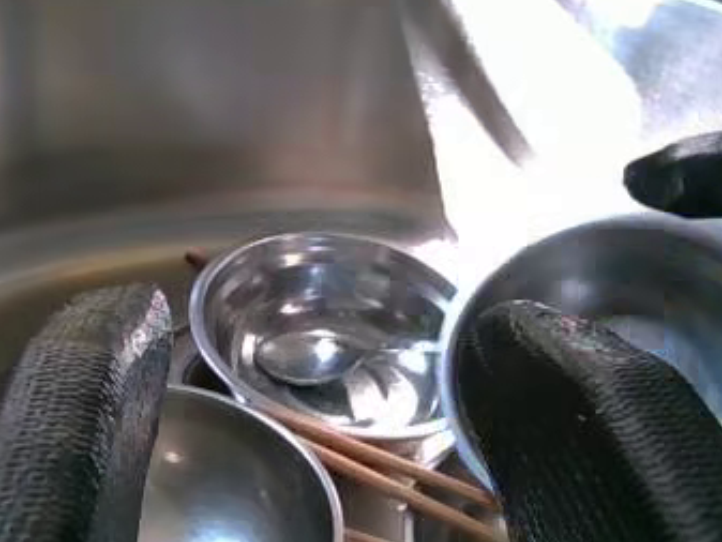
<question>Depth-wise, which is further back, the spot at pixel (x=20, y=315) or the spot at pixel (x=178, y=474)? Reply in plain English.</question>
<answer>The spot at pixel (x=20, y=315) is the farther one.</answer>
<question>Which is the more faraway one, the spot at pixel (x=515, y=386) or the spot at pixel (x=288, y=26)? Reply in plain English.</question>
<answer>the spot at pixel (x=288, y=26)</answer>
<question>Please determine whether the spot at pixel (x=555, y=457) is closer to the camera than the spot at pixel (x=682, y=236).</question>
<answer>Yes.</answer>
<question>The spot at pixel (x=701, y=540) is how far from the camera? Answer in inches. Reply in plain English.</question>
<answer>That's 2.5 in.</answer>
